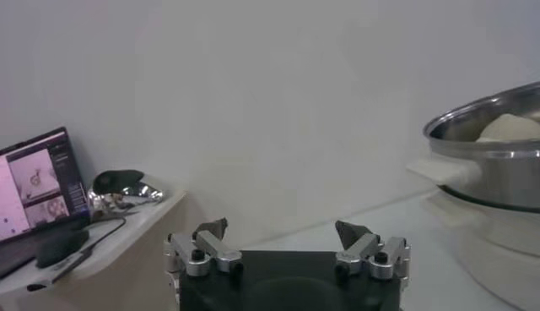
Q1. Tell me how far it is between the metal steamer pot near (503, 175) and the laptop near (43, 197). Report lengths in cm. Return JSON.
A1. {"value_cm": 97.8}

